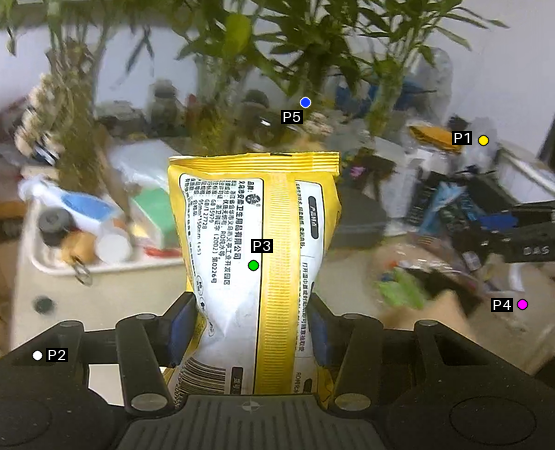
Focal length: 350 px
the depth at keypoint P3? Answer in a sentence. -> The picture puts keypoint P3 at a depth of 13cm.
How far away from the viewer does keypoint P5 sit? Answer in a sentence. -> Keypoint P5 has a depth from the camera of 72cm.
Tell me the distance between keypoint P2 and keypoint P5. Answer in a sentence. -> The 3D distance between keypoint P2 and keypoint P5 comes to 73cm.
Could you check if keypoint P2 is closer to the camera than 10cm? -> Yes.
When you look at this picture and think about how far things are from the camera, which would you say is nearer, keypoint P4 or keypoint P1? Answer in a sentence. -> Of keypoint P1 and keypoint P4, the one nearer the lens is keypoint P4.
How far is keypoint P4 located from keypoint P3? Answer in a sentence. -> Keypoint P4 and keypoint P3 are 83cm apart.
